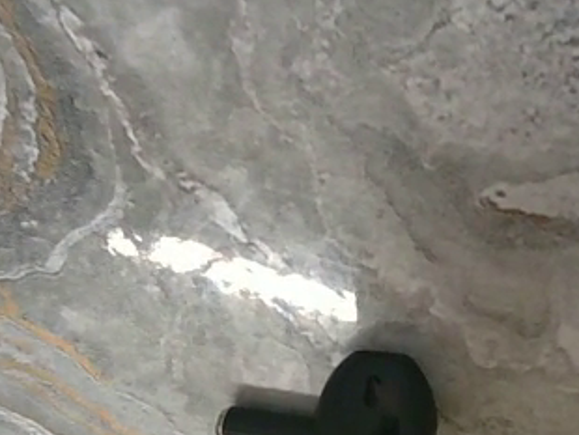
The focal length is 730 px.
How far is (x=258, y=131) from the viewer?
9.0 cm

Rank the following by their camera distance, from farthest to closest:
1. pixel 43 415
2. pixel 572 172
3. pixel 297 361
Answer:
pixel 43 415 > pixel 297 361 > pixel 572 172

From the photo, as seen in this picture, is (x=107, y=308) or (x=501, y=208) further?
(x=107, y=308)

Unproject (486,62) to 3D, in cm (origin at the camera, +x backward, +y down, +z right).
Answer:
(-7.7, -1.7, 2.1)

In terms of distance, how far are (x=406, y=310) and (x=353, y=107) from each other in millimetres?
27

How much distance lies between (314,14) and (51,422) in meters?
0.080

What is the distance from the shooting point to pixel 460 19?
0.252 feet

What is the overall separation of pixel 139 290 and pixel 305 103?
0.125ft

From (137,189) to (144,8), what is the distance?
23 millimetres

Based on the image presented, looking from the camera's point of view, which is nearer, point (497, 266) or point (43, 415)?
point (497, 266)

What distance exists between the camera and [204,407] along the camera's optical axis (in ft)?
0.362

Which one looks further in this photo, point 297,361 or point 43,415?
point 43,415

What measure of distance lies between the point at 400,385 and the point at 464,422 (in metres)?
0.014

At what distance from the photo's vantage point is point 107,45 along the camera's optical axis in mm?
93

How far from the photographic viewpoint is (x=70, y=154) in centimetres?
10.1

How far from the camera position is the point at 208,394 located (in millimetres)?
109

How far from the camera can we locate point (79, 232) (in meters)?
0.105

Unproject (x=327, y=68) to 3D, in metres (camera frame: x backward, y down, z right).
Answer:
(-0.084, -0.017, 0.005)

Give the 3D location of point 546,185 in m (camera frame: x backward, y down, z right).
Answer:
(-0.080, -0.004, 0.029)

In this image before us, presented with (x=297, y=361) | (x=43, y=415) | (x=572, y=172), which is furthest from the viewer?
(x=43, y=415)

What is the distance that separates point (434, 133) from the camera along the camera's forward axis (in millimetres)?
82

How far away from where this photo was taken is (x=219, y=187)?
0.095 meters

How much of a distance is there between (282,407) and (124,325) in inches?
1.02
